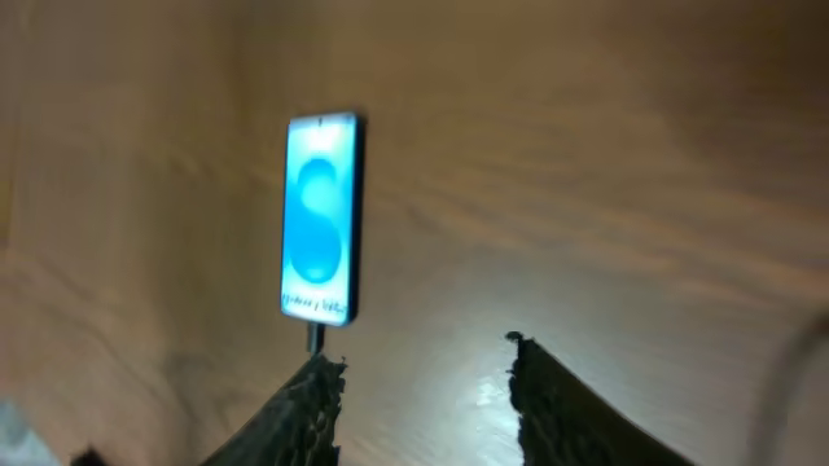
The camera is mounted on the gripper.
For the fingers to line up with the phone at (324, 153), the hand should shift 6.9 centimeters to the left.
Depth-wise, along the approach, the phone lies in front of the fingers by 25.2 centimeters.
